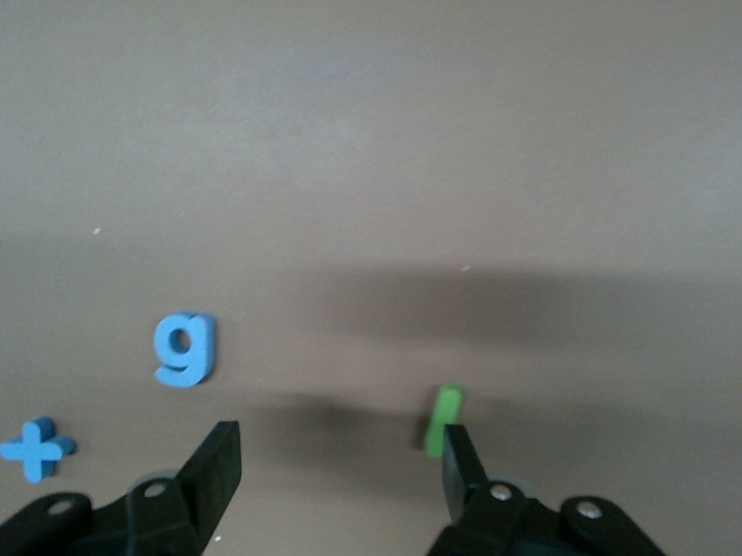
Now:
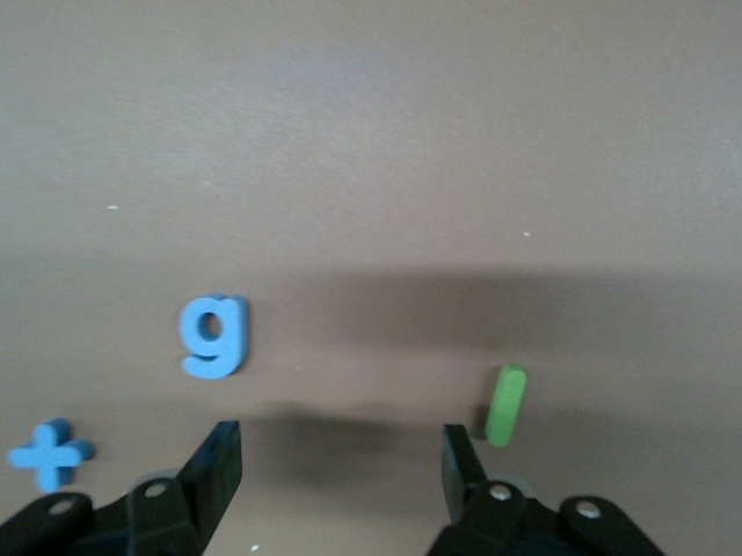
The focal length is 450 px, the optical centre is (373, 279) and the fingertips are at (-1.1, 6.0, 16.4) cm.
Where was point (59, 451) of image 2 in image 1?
[44, 446]
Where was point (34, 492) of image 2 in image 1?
[27, 488]
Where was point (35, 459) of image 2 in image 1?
[22, 453]
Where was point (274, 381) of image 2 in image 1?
[238, 390]
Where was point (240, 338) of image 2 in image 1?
[207, 352]
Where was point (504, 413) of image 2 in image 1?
[440, 427]
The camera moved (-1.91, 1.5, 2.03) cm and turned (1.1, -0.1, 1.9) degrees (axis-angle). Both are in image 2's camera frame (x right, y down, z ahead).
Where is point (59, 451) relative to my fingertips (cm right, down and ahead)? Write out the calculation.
Match in image 1: (44, 446)
Lens distortion: small
Corrected for the turn = (44, 446) rotated by (-1.1, 0.1, -1.9) degrees = (49, 467)
Disparity in y = 467 - 451 = 16 px
Pixels from centre = 467 - 279 = 188 px
Depth = (focal length * move down - pixels from centre * move ahead) / disparity = (450 * 1.5 - 188 * 2.03) / 16 = (675 - 381.64) / 16 = 293.36 / 16 = 18.3 cm
Right of the camera ~ -12.9 cm
Down from the camera ~ 7.1 cm
Offset = (right, down, depth) - fingertips = (-12.9, 7.1, 18.3) - (-1.1, 6.0, 16.4) = (-11.8, 1.1, 1.9) cm
Between the fingers? no
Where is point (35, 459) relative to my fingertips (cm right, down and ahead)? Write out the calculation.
Match in image 1: (22, 453)
Lens distortion: small
Corrected for the turn = (22, 453) rotated by (-1.1, 0.1, -1.9) degrees = (27, 474)
Disparity in y = 474 - 459 = 15 px
Pixels from centre = 474 - 279 = 195 px
Depth = (focal length * move down - pixels from centre * move ahead) / disparity = (450 * 1.5 - 195 * 2.03) / 15 = (675 - 395.85) / 15 = 279.15 / 15 = 18.6 cm
Right of the camera ~ -14.2 cm
Down from the camera ~ 7.5 cm
Offset = (right, down, depth) - fingertips = (-14.2, 7.5, 18.6) - (-1.1, 6.0, 16.4) = (-13.1, 1.5, 2.2) cm
Between the fingers? no
